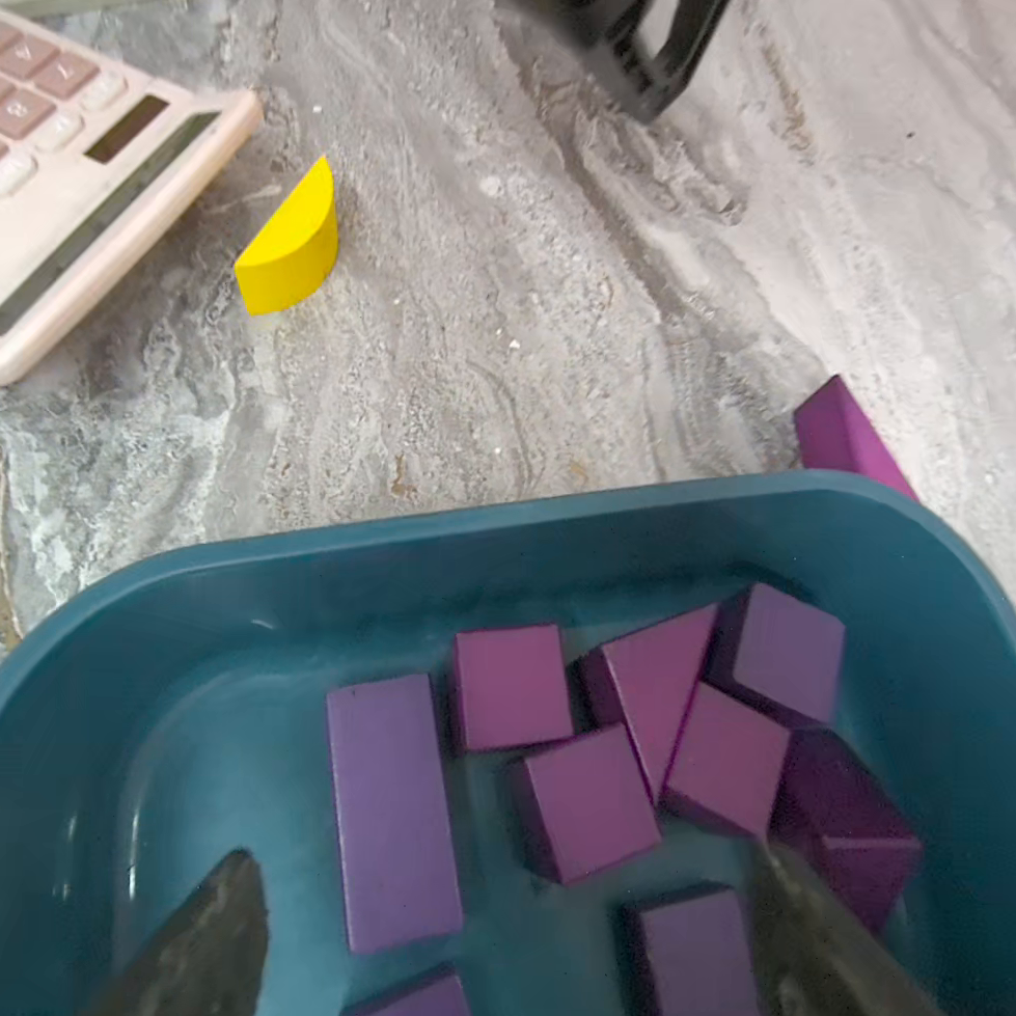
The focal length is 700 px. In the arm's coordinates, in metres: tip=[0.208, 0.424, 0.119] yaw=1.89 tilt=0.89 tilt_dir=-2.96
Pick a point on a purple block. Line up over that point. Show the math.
Purple block: at (399, 862)
Spot straight below the gripper: (456, 857)
Error right in the image ≈ -0.015 m
Error up in the image ≈ -0.001 m
Image right, in the arm's axes = (cos(yaw), sin(yaw)) = (cos(1.89), sin(1.89)) = (-0.314, 0.949)
Image up, in the arm's axes = (-sin(yaw), cos(yaw)) = (-0.949, -0.314)
Move = error right × image right + error up × image up = -0.015 × (-0.314, 0.949) + (-0.001) × (-0.949, -0.314) = (0.006, -0.014) m
Target = tip + move = (0.208, 0.424) + (0.006, -0.014) = (0.214, 0.410) m
Distance to move = √(0.006² + (-0.014)²) = 0.015 m
Lined up before the move (within 0.02 m)? 0.015 < 0.02, so yes
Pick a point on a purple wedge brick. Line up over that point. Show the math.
Purple wedge brick: at (841, 824)
Spot straight below the gripper: (456, 857)
Error right in the image ≈ 0.104 m
Error up in the image ≈ 0.009 m
Image right, in the arm's axes = (cos(yaw), sin(yaw)) = (cos(1.89), sin(1.89)) = (-0.314, 0.949)
Image up, in the arm's axes = (-sin(yaw), cos(yaw)) = (-0.949, -0.314)
Move = error right × image right + error up × image up = 0.104 × (-0.314, 0.949) + 0.009 × (-0.949, -0.314) = (-0.041, 0.096) m
Target = tip + move = (0.208, 0.424) + (-0.041, 0.096) = (0.167, 0.520) m
Distance to move = √((-0.041)² + 0.096²) = 0.104 m
Lined up before the move (within 0.02 m)? 0.104 ≥ 0.02, so no
